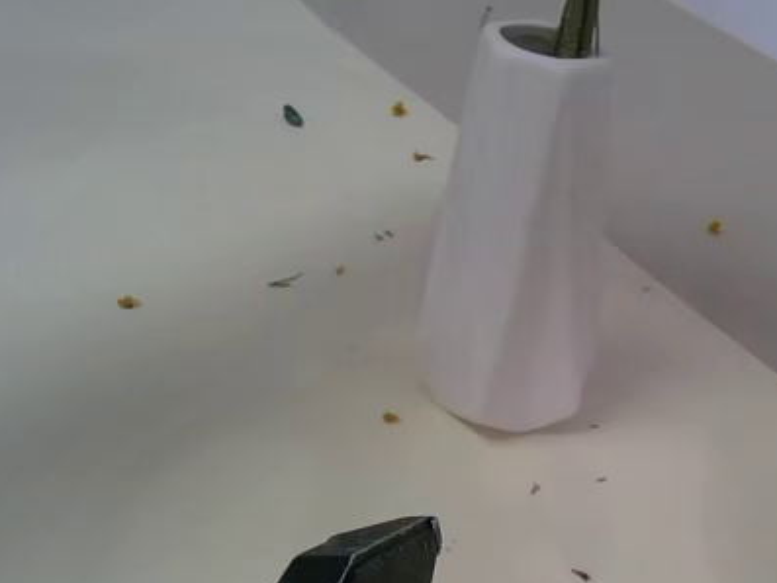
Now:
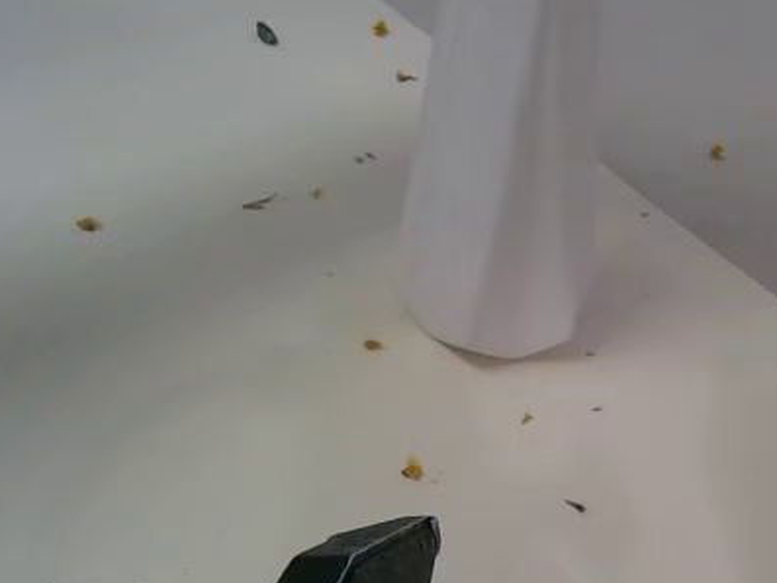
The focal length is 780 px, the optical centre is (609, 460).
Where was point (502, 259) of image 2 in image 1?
[513, 342]
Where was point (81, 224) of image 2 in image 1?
[121, 302]
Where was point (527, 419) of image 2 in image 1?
[535, 490]
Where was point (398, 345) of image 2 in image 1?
[412, 418]
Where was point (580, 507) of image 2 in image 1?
[584, 576]
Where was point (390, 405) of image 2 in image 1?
[406, 476]
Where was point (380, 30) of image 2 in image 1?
[398, 110]
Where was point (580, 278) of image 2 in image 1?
[585, 358]
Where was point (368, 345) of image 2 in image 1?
[386, 418]
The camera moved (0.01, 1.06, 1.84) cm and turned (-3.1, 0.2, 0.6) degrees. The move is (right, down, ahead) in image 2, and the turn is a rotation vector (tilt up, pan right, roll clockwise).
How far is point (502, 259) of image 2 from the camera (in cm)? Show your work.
Match in image 1: (513, 342)
Lens distortion: small
With the camera's turn undone = (513, 342) rotated by (3.1, -0.2, -0.6) degrees = (508, 299)
Parallax in y = 299 - 259 = 40 px
Pixels from centre = 299 - 460 = -161 px
Depth = (focal length × move down - pixels from centre × move ahead) / parallax = (780 × 1.06 - (-161) × 1.84) / 40 = (826.8 - (-296.24)) / 40 = 1123.04 / 40 = 28.1 cm
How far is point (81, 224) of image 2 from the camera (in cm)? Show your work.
Match in image 1: (121, 302)
Lens distortion: too large to triangulate
Depth ≈ 31.3 cm
